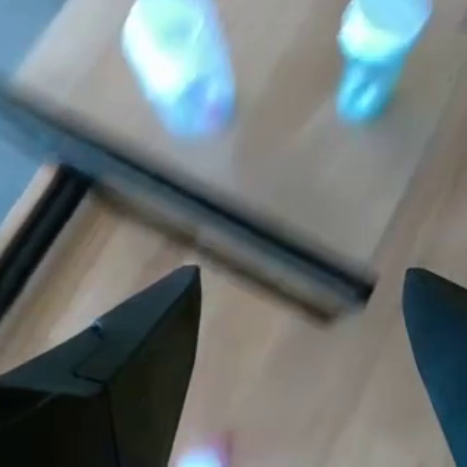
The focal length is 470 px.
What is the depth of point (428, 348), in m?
0.094
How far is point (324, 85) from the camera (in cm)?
22.4
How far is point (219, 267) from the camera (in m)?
0.355
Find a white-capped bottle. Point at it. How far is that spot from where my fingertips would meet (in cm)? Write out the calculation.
Where the fingertips would meet: at (312, 291), depth ≈ 11.0 cm
White-capped bottle: at (387, 13), depth ≈ 16.3 cm
Ahead = object depth - fingertip depth = 16.3 - 11.0 = 5.3 cm
Right of the fingertips ≈ 3.1 cm
Down from the fingertips ≈ -8.6 cm
Straight-line distance = √(ahead² + right² + down²) = √(5.3² + 3.1² + (-8.6)²) = 10.6 cm
